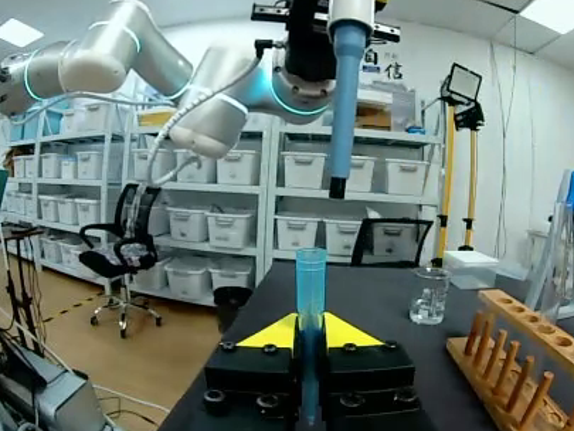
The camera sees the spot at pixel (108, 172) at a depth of 2.16m.
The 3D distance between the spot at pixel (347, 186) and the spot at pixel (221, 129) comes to 1.60m.
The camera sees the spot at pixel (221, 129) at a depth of 0.39m.
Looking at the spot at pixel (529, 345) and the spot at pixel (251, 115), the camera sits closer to the spot at pixel (529, 345).
